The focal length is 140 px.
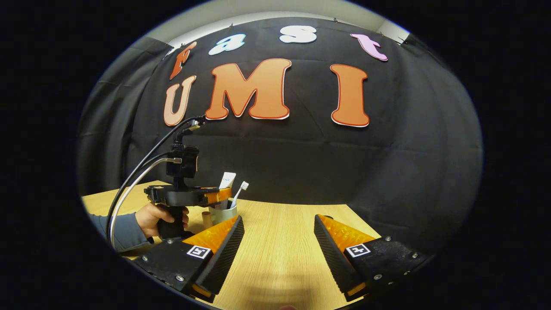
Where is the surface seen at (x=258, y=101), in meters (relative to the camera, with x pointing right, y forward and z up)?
(-0.072, 0.498, 0.257)

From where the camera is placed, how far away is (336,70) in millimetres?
424

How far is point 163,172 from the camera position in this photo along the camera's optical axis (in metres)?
0.633

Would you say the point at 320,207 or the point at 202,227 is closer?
the point at 202,227

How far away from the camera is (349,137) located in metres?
0.472

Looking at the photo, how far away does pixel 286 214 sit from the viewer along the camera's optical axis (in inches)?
18.76

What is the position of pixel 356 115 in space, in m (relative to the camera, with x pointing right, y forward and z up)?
(0.307, 0.445, 0.191)

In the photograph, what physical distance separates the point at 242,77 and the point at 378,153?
684 mm

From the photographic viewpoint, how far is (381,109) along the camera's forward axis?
0.416 meters

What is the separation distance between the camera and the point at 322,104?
18.35 inches

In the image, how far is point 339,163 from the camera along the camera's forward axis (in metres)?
0.503

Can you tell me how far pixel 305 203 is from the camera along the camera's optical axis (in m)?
0.564

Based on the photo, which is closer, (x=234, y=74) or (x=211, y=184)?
(x=234, y=74)

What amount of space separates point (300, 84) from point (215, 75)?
413mm

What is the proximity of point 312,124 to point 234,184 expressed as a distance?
1.419 ft

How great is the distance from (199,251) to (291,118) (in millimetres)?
508

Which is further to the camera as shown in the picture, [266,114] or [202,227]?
[266,114]

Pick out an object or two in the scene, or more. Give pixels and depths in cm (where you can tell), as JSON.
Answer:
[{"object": "desktop", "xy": [280, 254], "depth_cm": 25.5}, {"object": "grey sleeve", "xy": [125, 232]}, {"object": "toothpaste tube", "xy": [227, 178]}, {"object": "short tan cylinder", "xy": [207, 218], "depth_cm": 27.9}]
